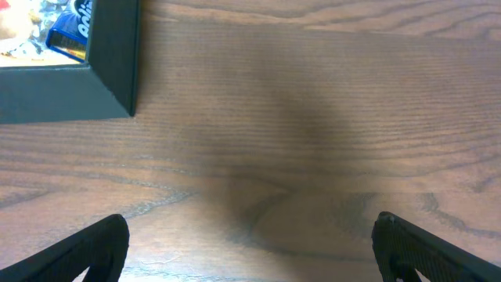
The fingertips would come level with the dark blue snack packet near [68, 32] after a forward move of 13 cm.
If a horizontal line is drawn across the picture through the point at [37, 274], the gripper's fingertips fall above it.
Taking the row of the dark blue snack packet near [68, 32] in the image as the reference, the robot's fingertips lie below it.
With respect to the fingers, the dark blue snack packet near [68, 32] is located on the left.
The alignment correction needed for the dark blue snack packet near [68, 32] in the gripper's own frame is 13 cm to the left and 7 cm up.
